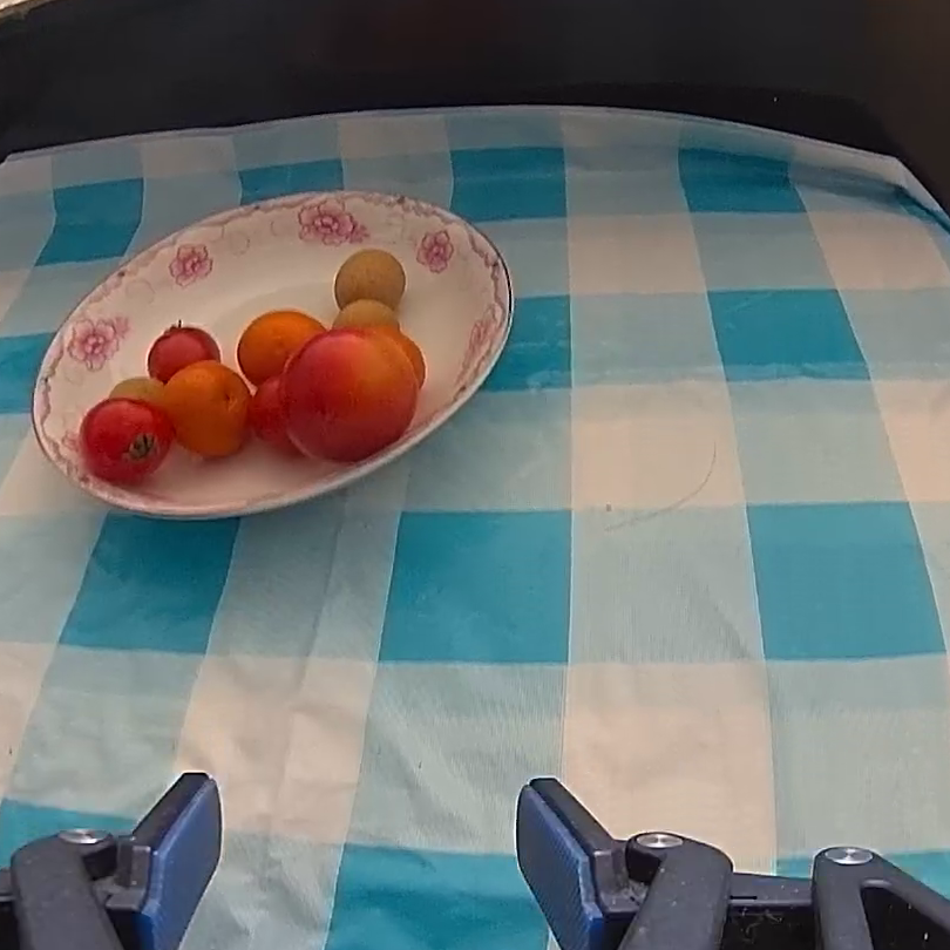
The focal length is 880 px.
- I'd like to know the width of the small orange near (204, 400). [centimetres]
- About 3.1 cm
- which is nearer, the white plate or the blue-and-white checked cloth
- The blue-and-white checked cloth
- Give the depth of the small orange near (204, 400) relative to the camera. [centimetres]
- About 28.5 cm
